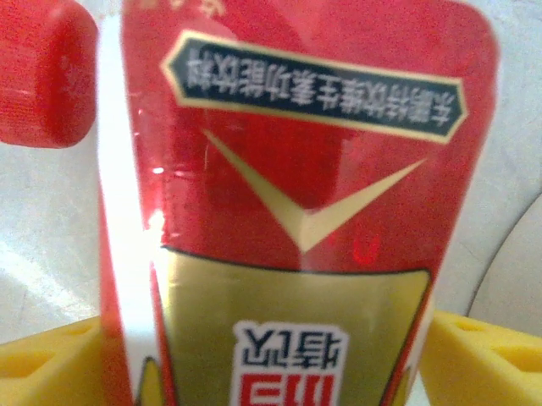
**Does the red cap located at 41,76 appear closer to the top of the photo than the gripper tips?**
Yes.

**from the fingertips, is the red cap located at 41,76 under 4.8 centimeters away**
no

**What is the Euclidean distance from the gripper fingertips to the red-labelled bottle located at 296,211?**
Distance is 5.3 centimeters.

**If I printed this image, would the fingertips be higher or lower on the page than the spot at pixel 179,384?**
In the image, the fingertips appear higher than the spot at pixel 179,384.

